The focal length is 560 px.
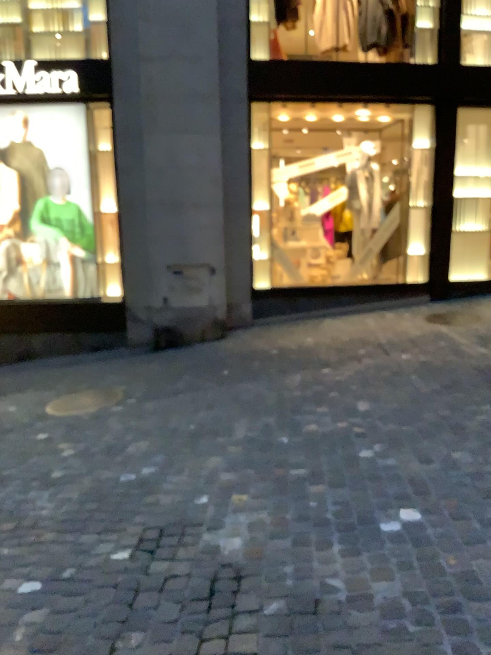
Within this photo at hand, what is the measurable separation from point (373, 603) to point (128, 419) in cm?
287

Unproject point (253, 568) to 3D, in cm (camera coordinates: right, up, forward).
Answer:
(4, -101, 227)

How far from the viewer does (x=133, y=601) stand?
215cm

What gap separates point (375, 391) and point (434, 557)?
7.40 feet

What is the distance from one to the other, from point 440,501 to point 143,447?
79.0 inches

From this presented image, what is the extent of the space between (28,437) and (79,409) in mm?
677

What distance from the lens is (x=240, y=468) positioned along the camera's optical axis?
3.27 metres

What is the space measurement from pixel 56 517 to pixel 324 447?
159cm

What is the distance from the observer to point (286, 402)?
4445 mm

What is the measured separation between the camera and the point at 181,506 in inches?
113

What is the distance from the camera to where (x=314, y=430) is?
3.76m

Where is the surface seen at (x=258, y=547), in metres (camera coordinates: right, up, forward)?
(0.06, -0.99, 2.41)

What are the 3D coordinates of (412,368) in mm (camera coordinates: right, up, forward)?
(1461, -420, 4855)

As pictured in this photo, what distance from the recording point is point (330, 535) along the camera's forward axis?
2441mm

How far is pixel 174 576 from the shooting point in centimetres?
228

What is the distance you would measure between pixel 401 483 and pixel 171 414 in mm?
2158

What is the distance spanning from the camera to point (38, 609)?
217cm

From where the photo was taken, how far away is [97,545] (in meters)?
2.58
